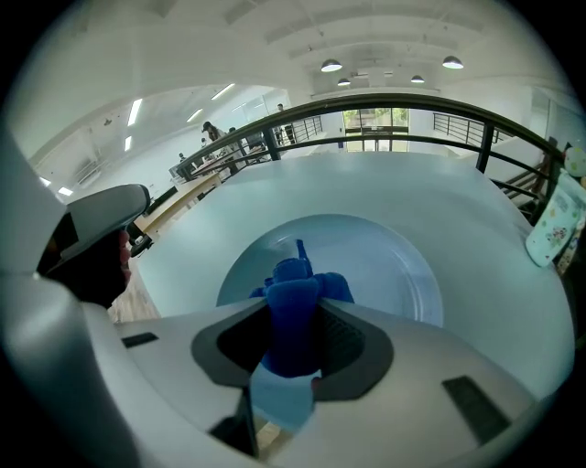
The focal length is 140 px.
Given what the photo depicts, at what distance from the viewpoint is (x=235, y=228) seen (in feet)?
1.091

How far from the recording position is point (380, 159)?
17.65 inches

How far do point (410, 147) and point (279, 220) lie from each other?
8.760 m

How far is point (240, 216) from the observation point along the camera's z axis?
1.228 feet

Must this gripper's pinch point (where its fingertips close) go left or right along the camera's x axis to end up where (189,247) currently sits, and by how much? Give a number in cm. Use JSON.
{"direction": "left", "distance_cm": 28.3}

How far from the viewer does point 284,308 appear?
0.084m

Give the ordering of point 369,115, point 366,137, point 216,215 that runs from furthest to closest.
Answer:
1. point 369,115
2. point 366,137
3. point 216,215

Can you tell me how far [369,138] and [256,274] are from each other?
2.980 feet

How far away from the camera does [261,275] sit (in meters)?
0.198

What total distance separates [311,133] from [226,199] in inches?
262.33

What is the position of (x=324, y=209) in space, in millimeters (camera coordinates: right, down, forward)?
(71, -38, 299)

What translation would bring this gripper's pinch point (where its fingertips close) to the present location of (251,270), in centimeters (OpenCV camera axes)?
(-5.6, 1.3, 9.3)

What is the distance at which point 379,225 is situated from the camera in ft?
0.579

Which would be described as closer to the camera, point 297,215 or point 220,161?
point 297,215

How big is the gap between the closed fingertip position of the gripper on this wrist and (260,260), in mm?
114

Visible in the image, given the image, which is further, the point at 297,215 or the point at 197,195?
the point at 197,195

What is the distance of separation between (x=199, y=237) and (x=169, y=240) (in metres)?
0.176

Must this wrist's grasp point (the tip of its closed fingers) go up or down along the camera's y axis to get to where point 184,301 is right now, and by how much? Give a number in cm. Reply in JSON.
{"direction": "down", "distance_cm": 8.7}

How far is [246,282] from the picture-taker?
0.616 feet

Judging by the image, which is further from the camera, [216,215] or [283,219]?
[216,215]

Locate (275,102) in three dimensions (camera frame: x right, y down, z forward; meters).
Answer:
(-0.662, -4.722, 4.115)

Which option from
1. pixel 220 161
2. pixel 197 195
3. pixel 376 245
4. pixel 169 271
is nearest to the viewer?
pixel 376 245

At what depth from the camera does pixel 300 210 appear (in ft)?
1.045

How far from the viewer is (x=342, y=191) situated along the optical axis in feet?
1.109

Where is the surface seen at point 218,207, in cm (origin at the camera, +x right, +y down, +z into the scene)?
(-27.3, -7.0, 46.5)

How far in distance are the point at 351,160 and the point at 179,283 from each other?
0.678 m

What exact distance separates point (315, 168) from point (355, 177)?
7.17 inches
